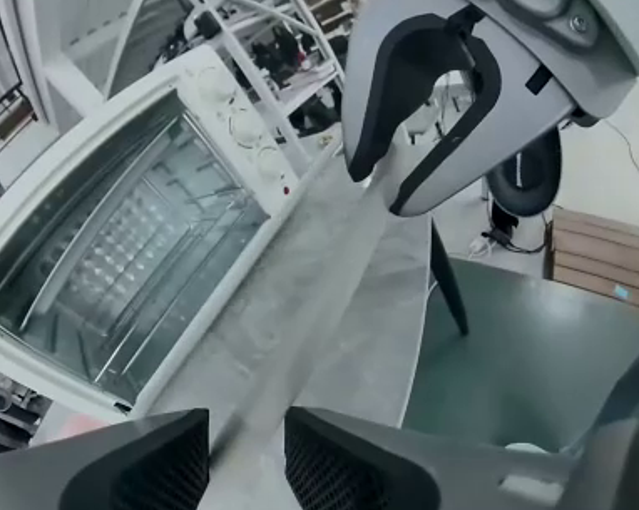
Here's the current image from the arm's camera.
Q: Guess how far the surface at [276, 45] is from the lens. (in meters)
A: About 1.32 meters.
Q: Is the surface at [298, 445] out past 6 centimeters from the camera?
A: Yes.
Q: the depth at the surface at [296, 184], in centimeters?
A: Close to 39 centimeters.
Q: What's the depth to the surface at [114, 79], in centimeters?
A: I'd estimate 124 centimeters.
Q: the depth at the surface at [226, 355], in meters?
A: 0.26 meters from the camera.
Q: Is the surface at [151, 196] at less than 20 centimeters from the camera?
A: No.
